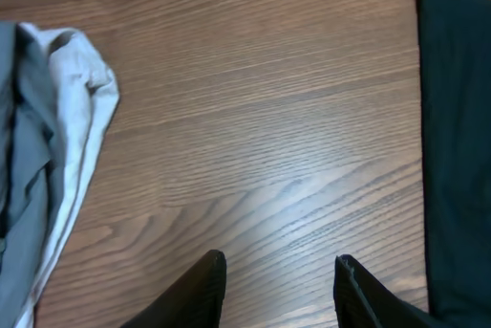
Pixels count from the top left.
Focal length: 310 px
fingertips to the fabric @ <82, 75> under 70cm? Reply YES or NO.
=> YES
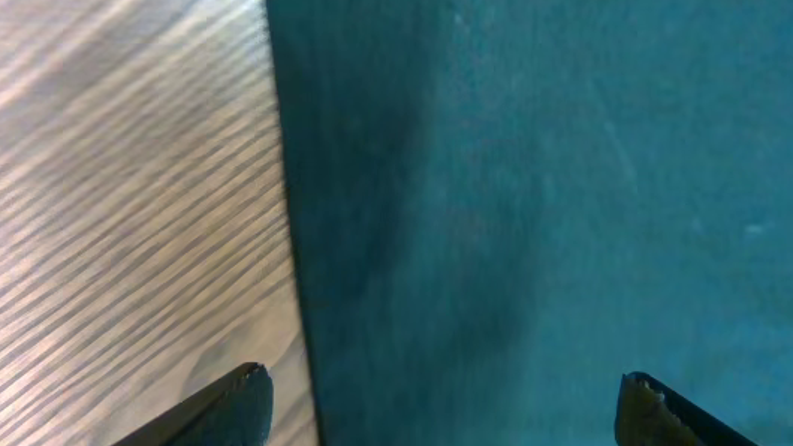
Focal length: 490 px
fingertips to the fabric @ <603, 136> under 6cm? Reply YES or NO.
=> NO
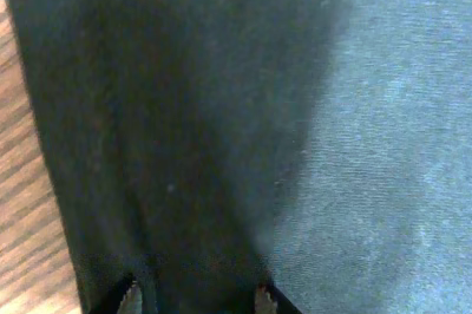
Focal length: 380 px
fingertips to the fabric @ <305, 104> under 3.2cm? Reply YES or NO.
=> NO
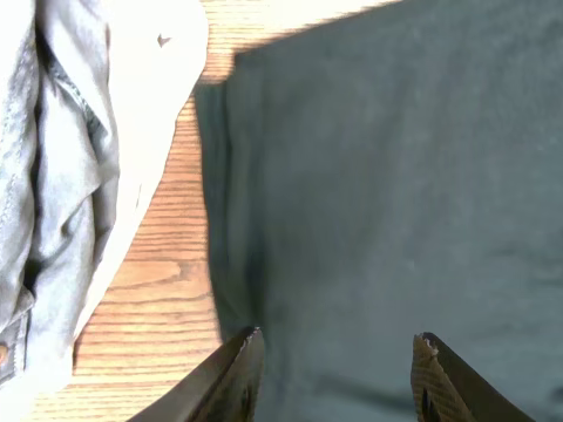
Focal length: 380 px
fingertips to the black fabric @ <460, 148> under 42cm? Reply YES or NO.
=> YES
